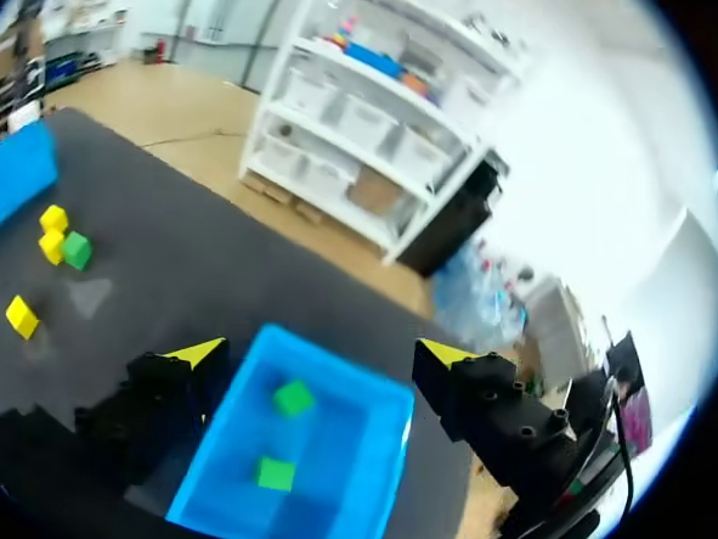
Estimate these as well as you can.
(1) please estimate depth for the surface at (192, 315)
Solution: 23.8 cm or so.
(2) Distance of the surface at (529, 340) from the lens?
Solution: The depth is 205.7 cm.
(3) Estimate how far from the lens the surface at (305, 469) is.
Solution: Estimated at 20.0 cm.
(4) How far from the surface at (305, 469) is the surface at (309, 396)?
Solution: They're about 8.5 cm apart.
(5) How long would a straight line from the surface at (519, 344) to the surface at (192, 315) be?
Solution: Somewhere around 239.9 cm.
